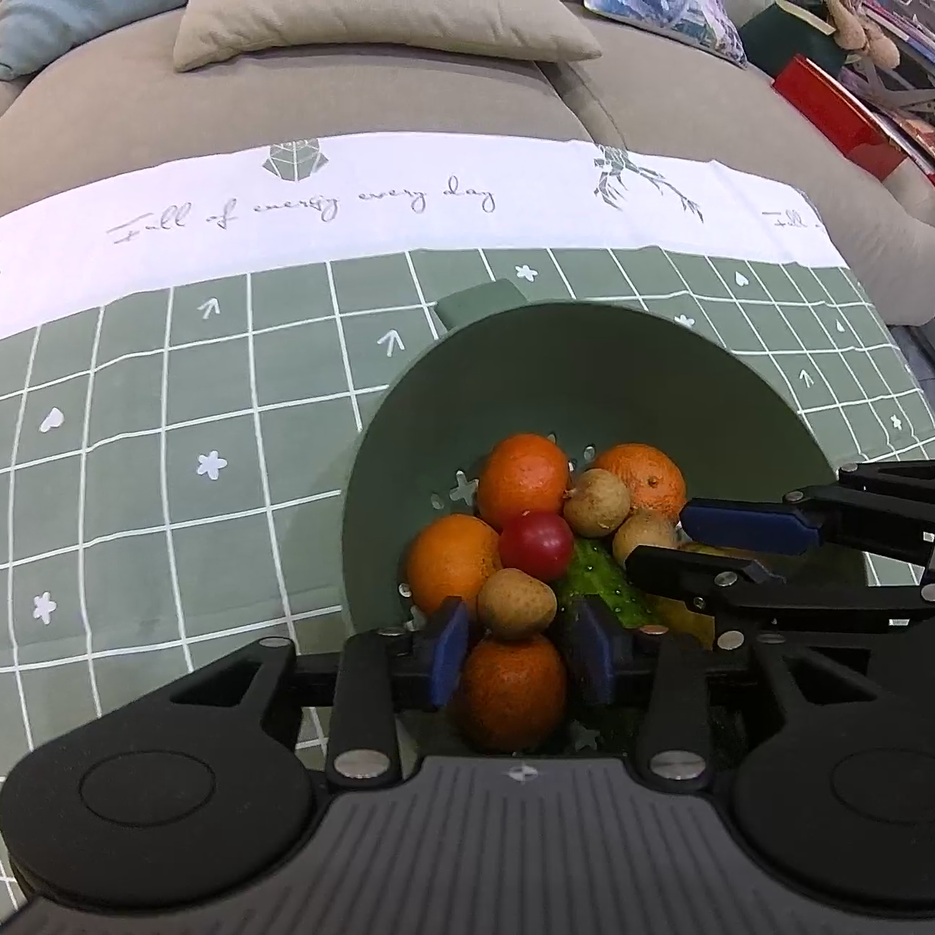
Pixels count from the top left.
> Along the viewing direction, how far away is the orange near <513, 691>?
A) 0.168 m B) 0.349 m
A
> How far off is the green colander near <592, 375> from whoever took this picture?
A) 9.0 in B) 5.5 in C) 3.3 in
A
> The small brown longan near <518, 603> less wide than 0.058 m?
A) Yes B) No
A
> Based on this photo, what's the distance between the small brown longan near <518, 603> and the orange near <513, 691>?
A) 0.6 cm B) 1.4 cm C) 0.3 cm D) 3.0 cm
D
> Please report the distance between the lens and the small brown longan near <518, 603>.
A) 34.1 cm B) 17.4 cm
B
